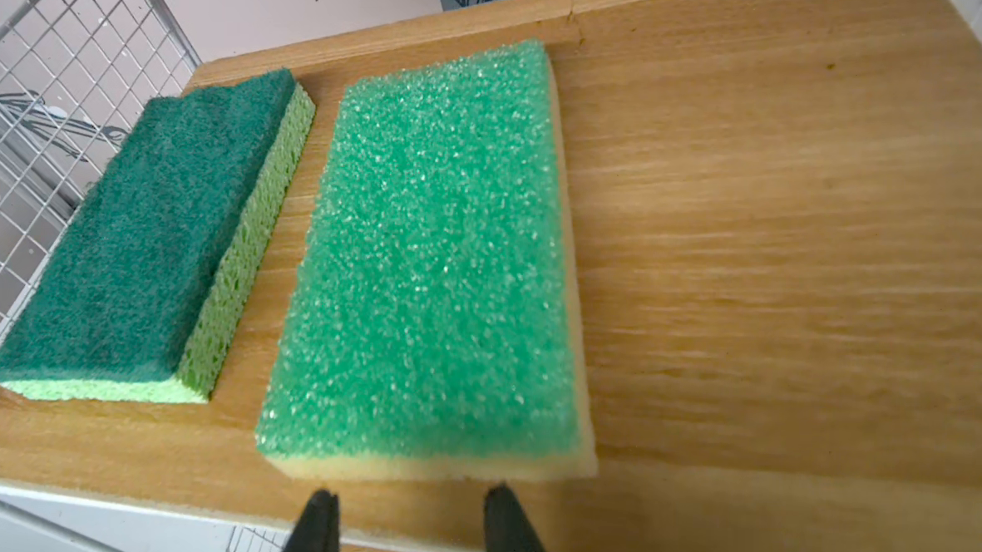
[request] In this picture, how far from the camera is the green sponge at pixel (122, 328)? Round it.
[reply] About 16 cm from the camera.
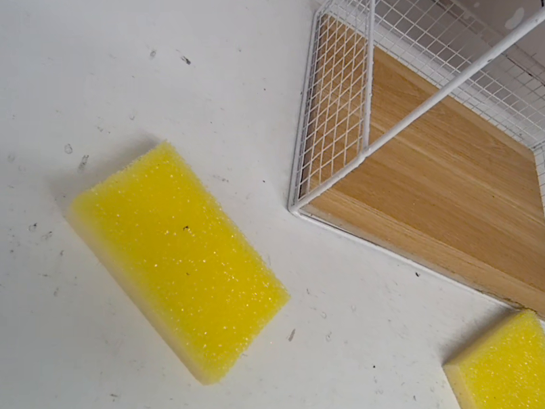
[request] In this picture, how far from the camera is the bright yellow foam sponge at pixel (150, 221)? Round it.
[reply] About 25 cm from the camera.
